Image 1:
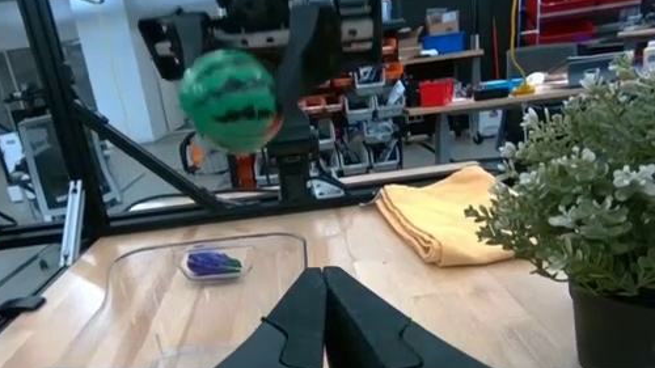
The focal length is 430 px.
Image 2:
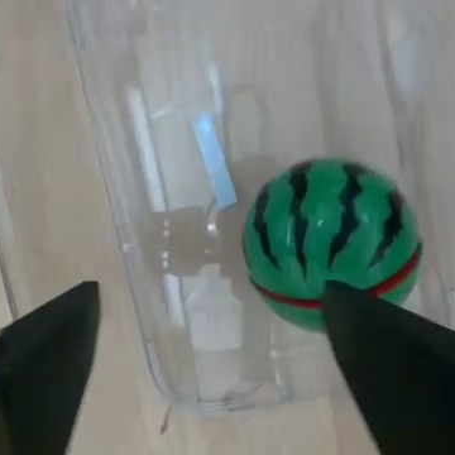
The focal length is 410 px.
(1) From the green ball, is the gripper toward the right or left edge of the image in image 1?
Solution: right
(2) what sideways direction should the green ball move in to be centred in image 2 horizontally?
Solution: left
